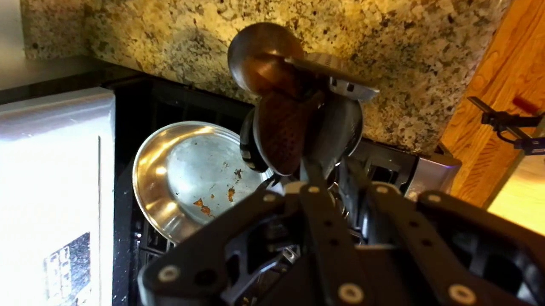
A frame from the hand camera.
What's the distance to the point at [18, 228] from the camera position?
Approximately 36 cm.
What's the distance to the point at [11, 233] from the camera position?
Approximately 36 cm.
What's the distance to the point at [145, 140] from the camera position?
Approximately 56 cm.
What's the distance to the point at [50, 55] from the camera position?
Approximately 50 cm.
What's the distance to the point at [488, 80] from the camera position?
Approximately 127 cm.
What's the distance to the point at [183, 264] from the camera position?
Approximately 9 cm.
